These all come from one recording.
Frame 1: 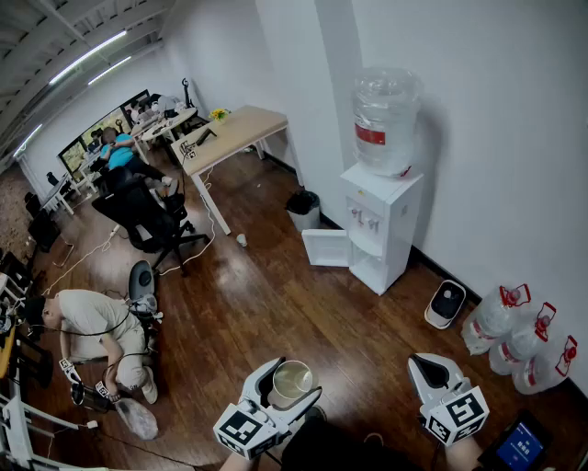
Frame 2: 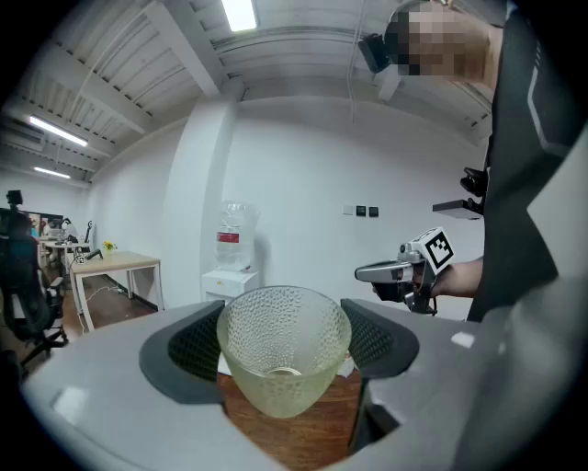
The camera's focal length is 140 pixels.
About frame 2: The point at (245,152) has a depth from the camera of 1.4m.
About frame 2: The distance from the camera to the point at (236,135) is 1.5m.
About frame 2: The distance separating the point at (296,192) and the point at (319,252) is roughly 0.6m.
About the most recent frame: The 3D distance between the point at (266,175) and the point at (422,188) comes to 1.8m.
